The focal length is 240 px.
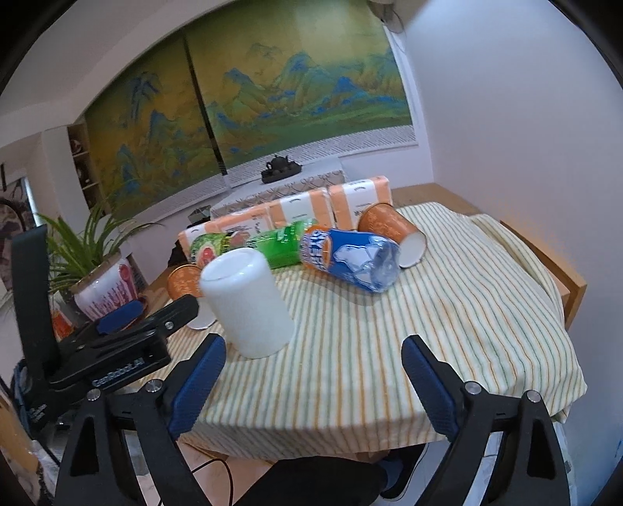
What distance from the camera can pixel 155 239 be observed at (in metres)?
2.07

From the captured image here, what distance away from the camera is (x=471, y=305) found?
211 millimetres

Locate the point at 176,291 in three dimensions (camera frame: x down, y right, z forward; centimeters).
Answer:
(3.1, -19.0, 29.8)

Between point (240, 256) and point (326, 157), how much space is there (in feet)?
5.43

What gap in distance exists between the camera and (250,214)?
45.1cm

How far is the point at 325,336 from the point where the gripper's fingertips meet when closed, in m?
0.12

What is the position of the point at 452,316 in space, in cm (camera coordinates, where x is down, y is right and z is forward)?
(4.7, 14.2, 21.1)

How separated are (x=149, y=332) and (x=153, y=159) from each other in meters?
2.26

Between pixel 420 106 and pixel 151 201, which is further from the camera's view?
pixel 151 201

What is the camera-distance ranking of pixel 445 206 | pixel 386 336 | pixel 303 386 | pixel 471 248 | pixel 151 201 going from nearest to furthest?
pixel 303 386, pixel 386 336, pixel 471 248, pixel 445 206, pixel 151 201

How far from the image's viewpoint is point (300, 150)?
5.371ft

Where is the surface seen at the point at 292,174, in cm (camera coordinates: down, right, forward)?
(-54.0, -11.1, 128.0)

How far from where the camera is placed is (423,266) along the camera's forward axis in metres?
0.30

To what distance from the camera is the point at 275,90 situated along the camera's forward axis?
4.552 ft

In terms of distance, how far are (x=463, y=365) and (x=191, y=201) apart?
2158 millimetres

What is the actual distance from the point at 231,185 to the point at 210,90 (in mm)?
837

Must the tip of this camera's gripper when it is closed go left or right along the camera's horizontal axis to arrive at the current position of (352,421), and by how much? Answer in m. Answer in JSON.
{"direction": "right", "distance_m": 0.030}

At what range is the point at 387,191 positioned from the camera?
1.352ft

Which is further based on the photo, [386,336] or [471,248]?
[471,248]

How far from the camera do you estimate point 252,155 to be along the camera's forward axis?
1660 millimetres

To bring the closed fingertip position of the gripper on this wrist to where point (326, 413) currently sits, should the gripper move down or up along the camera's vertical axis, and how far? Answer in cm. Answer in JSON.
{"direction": "down", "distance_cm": 7.9}

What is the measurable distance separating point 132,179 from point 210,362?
252.6cm

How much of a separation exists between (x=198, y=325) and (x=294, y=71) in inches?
71.71

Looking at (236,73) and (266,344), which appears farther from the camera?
(236,73)

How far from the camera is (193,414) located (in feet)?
0.23

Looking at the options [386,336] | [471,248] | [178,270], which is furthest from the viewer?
[178,270]

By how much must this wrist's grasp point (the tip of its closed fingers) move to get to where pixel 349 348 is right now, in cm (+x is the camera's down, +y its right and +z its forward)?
(4.0, 3.5, 9.3)
